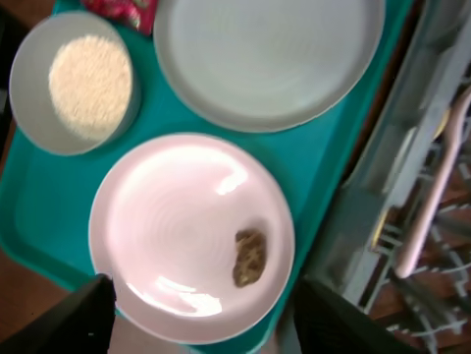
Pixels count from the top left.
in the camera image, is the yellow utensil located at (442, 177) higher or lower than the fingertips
In the camera image, the yellow utensil located at (442, 177) appears higher than the fingertips.
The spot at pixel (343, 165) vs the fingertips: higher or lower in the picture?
In the picture, the spot at pixel (343, 165) appears higher than the fingertips.
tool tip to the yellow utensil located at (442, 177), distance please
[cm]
The gap is 19.8 cm.
